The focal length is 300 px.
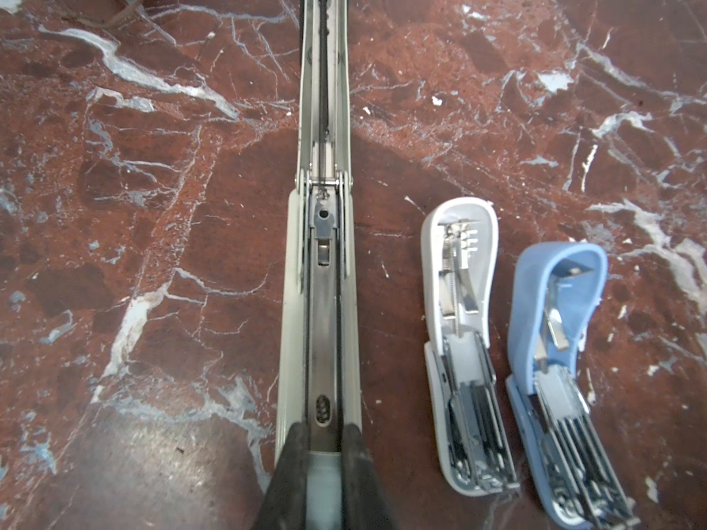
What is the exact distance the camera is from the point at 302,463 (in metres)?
0.07

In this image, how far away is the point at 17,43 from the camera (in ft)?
0.49

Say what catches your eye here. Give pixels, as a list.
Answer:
- long stapler (325, 298)

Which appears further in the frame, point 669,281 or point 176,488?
point 669,281

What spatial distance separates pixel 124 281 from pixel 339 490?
0.12 metres

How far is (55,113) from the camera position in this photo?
5.62 inches

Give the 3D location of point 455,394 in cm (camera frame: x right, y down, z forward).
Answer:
(4.1, 5.0, 12.8)

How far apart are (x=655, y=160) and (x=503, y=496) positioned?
0.642ft

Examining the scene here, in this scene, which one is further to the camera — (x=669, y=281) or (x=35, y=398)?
(x=669, y=281)

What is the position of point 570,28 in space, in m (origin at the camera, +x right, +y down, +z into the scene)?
(0.139, -0.144, 0.213)

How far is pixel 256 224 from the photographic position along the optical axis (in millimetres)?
146

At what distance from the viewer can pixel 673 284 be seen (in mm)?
176

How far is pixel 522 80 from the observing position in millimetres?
195

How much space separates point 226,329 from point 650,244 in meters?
0.23

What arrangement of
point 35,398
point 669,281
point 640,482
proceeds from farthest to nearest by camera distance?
point 669,281 > point 640,482 > point 35,398

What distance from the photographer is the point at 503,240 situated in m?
0.17

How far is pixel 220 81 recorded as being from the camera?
16.3 centimetres

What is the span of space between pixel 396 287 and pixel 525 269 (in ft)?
0.18
